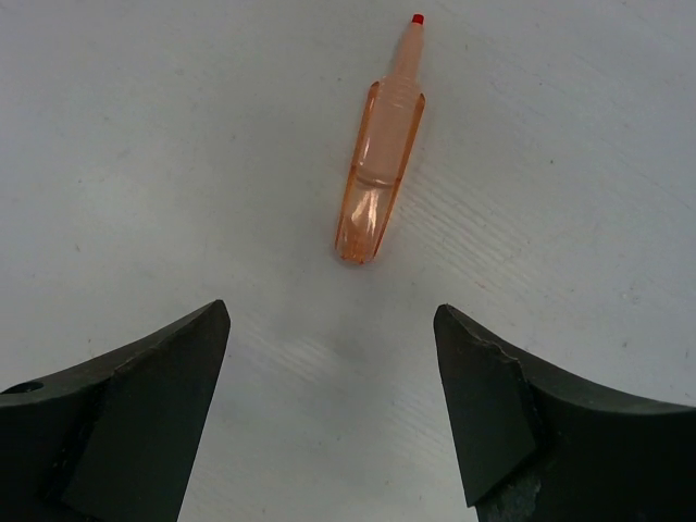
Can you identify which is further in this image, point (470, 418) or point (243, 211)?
point (243, 211)

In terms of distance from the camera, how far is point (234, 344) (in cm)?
21.9

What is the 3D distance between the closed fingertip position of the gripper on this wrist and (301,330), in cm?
7.1

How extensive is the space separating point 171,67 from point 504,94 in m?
0.16

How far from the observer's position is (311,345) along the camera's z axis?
21.7 cm

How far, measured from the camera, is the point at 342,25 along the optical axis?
0.20m

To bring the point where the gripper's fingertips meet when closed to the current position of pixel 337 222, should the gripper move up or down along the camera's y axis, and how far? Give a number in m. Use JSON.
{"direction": "up", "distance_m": 0.039}

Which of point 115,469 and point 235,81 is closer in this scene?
point 115,469

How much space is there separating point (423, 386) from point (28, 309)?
0.21 metres

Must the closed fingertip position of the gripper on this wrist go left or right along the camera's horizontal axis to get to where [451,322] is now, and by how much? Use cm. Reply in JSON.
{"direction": "right", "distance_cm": 3.8}

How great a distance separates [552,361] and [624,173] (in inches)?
3.83

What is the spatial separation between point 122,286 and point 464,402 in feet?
0.60

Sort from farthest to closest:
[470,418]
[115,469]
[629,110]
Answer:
[629,110], [470,418], [115,469]

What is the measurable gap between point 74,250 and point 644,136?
0.29 m

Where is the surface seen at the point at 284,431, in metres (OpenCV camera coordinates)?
(-0.034, 0.086, 0.222)

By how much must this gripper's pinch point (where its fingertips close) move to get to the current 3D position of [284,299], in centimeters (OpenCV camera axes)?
(-2.6, 0.0, 6.6)

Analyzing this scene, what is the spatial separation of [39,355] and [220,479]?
0.384 ft

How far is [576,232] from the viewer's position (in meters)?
0.20

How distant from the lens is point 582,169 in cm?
20.3

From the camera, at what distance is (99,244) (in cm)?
21.7

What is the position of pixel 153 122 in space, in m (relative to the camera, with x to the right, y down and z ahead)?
(-0.097, -0.072, 0.210)

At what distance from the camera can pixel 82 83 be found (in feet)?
0.69

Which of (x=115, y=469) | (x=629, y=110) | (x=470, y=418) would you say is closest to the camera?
(x=115, y=469)

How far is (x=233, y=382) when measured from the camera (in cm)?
22.1

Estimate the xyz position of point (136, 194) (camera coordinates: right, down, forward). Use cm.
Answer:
(-10.7, -3.7, 21.4)

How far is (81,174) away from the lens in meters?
0.21
